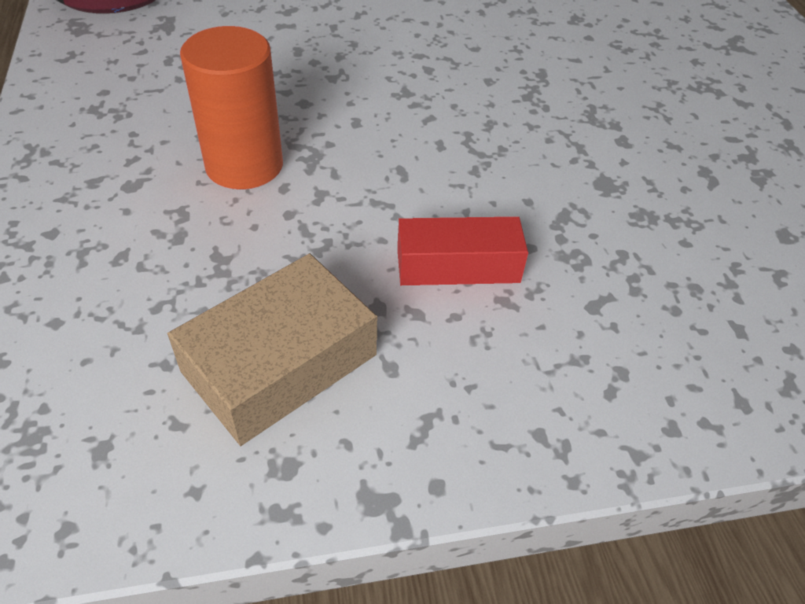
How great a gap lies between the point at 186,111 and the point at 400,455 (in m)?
0.234

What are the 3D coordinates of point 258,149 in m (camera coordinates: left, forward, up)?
(0.067, 0.331, 0.071)

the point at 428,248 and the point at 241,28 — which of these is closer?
the point at 428,248

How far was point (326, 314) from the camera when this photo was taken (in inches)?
10.40

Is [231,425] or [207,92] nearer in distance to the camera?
[231,425]

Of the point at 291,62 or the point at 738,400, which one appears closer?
the point at 738,400

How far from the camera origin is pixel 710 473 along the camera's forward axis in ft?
0.846

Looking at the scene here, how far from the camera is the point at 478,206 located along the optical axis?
0.345m

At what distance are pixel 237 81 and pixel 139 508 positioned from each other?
0.174 meters

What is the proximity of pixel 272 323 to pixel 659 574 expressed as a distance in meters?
0.838

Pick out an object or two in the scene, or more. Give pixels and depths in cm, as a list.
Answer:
- box [274,346]: 25.4 cm
- cylinder [233,105]: 30.8 cm

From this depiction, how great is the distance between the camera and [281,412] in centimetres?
26.1

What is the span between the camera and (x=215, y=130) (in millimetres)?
319

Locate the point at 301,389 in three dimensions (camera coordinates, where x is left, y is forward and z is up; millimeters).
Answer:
(37, 261, -32)

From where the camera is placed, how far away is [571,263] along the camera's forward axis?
32.2 cm

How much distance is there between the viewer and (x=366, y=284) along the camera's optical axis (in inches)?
12.19

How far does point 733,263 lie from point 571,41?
0.638 feet

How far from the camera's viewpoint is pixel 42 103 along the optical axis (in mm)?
384
